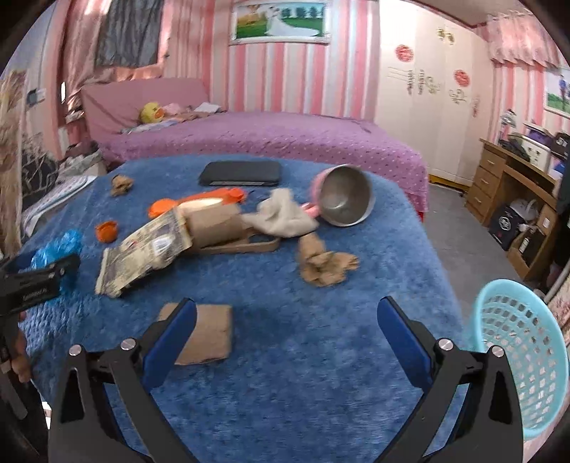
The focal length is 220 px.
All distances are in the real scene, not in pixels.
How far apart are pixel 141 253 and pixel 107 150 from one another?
1503mm

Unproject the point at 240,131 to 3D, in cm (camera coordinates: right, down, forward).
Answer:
(-23.4, -52.4, 102.4)

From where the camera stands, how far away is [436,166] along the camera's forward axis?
200.0cm

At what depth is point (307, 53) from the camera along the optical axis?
81.24 inches

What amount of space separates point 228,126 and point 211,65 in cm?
208.5

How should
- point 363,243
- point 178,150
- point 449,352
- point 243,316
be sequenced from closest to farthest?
point 449,352 < point 243,316 < point 363,243 < point 178,150

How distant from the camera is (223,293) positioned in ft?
0.614

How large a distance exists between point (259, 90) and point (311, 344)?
3040 millimetres

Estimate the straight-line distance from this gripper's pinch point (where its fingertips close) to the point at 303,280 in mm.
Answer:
79

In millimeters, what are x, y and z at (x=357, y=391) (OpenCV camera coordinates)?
(50, 110, 118)

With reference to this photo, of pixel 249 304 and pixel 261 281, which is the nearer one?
pixel 249 304

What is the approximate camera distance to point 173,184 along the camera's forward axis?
1.237 ft

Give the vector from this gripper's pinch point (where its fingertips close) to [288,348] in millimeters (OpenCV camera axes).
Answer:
(1, 49, 19)

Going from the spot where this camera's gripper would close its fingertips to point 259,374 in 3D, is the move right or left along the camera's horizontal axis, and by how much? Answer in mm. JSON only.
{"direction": "left", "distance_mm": 19}

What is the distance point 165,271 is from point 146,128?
1.721m

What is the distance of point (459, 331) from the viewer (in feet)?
0.476

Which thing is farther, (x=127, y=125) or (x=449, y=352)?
(x=127, y=125)

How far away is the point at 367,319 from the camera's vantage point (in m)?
0.165

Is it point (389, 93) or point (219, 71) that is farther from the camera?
point (219, 71)

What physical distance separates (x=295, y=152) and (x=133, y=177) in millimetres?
708

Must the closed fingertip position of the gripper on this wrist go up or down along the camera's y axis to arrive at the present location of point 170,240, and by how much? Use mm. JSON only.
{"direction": "up", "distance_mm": 30}

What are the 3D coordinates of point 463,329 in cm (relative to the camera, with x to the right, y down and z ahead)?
(17.4, 9.4, 14.7)

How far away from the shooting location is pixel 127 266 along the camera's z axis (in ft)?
0.596

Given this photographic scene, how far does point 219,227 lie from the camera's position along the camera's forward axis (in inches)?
8.44

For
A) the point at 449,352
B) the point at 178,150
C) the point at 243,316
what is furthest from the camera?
the point at 178,150

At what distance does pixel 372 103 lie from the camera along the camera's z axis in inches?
79.15

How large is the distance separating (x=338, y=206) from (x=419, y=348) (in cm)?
26.9
